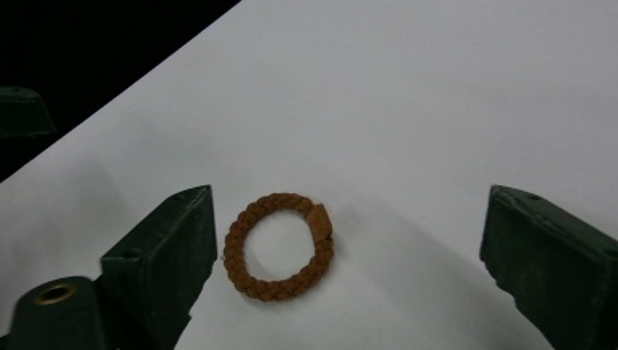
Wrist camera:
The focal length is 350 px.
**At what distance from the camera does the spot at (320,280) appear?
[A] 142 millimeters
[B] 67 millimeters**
[A]

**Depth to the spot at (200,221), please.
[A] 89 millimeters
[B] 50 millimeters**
[A]

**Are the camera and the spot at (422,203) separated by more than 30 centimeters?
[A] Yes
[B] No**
[B]

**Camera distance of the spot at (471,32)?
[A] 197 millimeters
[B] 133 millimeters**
[A]

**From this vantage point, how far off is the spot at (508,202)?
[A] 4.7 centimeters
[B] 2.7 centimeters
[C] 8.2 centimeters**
[C]

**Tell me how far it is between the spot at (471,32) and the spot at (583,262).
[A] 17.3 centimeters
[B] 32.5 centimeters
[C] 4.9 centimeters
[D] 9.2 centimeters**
[A]

